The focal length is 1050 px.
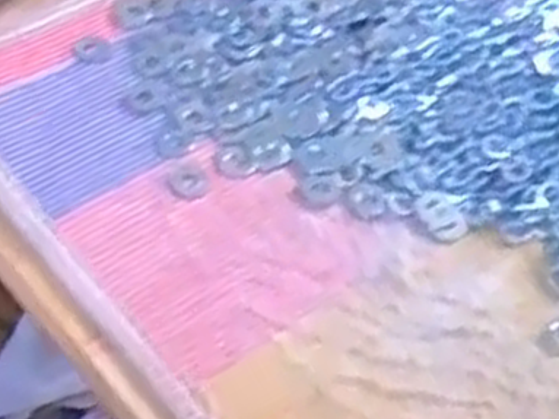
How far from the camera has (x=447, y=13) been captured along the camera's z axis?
592 mm

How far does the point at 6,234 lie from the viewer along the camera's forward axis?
0.461 metres

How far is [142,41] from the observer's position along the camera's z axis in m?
0.550

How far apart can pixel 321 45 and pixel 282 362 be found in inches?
7.68

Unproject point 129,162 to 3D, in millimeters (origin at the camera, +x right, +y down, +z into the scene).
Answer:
(-71, -22, 495)

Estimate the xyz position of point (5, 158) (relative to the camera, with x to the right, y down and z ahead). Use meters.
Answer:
(-0.130, -0.024, 0.487)

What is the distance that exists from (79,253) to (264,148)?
110mm

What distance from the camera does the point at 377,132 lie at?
1.714ft

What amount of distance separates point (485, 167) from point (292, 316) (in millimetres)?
127

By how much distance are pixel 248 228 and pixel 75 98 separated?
11.2 cm

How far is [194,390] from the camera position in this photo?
42.4 cm

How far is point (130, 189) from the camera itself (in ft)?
1.592

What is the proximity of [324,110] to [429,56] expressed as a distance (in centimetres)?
6.4

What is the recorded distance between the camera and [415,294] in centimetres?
47.4

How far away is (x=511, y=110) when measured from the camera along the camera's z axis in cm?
52.6

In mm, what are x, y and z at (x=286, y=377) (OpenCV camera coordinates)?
(1, 67, 435)

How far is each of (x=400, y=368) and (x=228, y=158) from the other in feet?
0.422

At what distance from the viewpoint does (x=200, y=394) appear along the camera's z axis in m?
0.423
